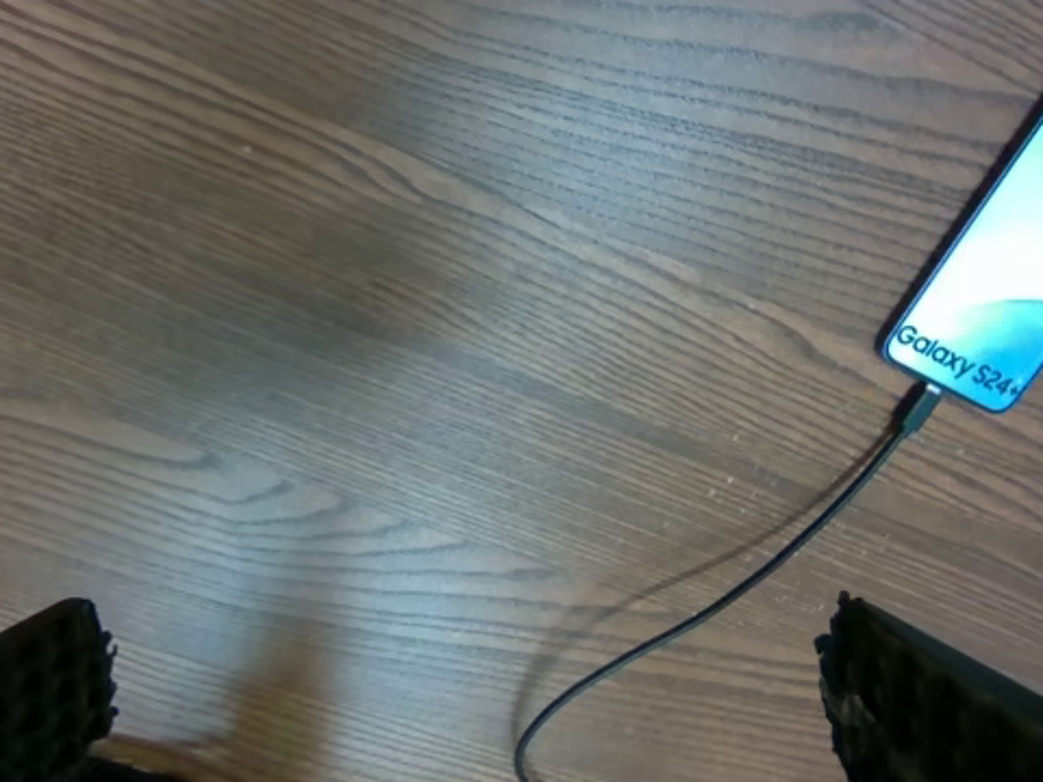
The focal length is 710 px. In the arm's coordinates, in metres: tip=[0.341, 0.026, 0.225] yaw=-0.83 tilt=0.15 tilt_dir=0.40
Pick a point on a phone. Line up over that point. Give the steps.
Phone: pixel (1033, 257)
Spot straight below the gripper: (419, 306)
Gap right in the picture ~ 0.271 m
Gap up in the picture ~ 0.026 m
Picture right, in the arm's axes = (cos(yaw), sin(yaw)) = (cos(-0.83), sin(-0.83)) = (0.675, -0.738)
Picture up, in the arm's axes = (-sin(yaw), cos(yaw)) = (0.738, 0.675)
Move = gap right * picture right + gap up * picture up = 0.271 * (0.675, -0.738) + 0.026 * (0.738, 0.675) = (0.202, -0.182) m
Target = tip + move = (0.341, 0.026) + (0.202, -0.182) = (0.543, -0.156) m
Length of the move = sqrt(0.202**2 + (-0.182)**2) = 0.272 m
Already lined up (within 0.02 m)? 0.272 >= 0.02, so no
